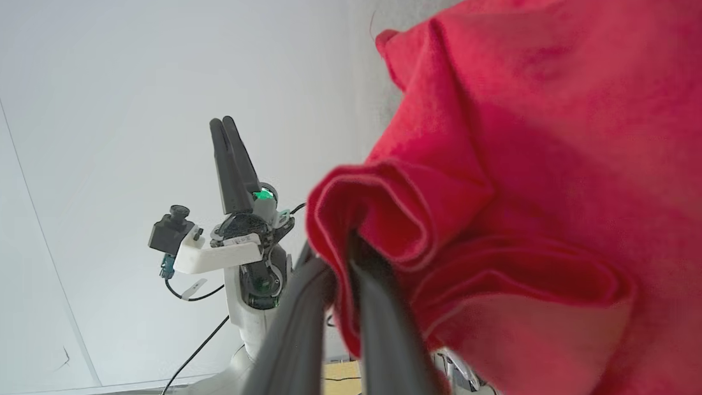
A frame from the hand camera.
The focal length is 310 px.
- range to the spot at pixel (162, 47): 652 millimeters.
- distance from camera to the spot at pixel (252, 69): 669 millimeters.
- camera depth of the spot at pixel (262, 81): 677 millimeters.
- the spot at pixel (134, 299) range from camera: 809 millimeters.
- depth of the spot at pixel (20, 97): 665 millimeters.
- farthest of the spot at pixel (175, 39) and the spot at pixel (268, 268): The spot at pixel (175, 39).
- point-to-point distance the spot at pixel (20, 97)–the spot at pixel (162, 47): 370 millimeters.
